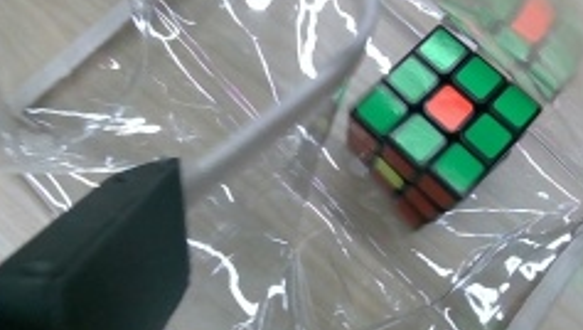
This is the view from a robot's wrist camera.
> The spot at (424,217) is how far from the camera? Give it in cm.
It's 24.7cm away.
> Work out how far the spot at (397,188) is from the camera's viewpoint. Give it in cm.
The camera is 24.2cm from the spot at (397,188).
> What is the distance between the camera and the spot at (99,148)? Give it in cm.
The camera is 26.5cm from the spot at (99,148).
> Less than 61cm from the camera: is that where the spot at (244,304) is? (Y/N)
Y
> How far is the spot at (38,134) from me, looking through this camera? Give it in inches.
Around 10.5in.
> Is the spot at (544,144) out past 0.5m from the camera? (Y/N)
N
